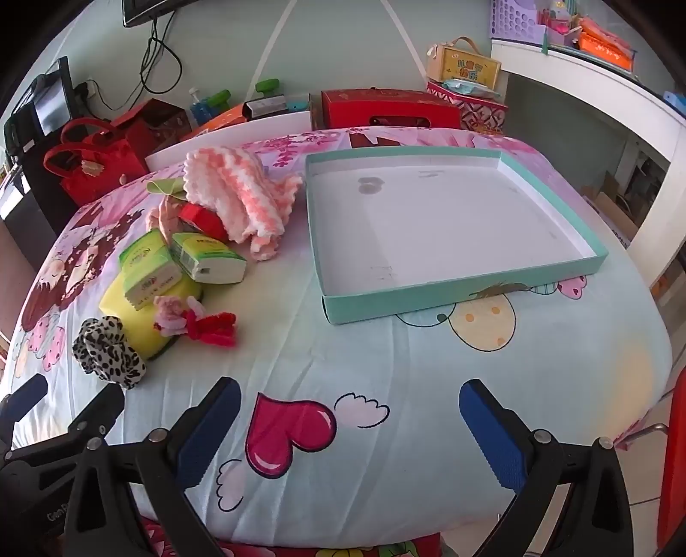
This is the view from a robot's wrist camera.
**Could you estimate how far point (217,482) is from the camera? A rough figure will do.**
Approximately 115 millimeters.

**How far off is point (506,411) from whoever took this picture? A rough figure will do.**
Approximately 75 millimeters.

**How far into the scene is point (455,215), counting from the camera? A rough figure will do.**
Approximately 246 millimeters.

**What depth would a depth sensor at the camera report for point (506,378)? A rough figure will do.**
Approximately 147 millimeters.

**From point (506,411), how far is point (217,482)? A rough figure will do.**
Approximately 154 millimeters.

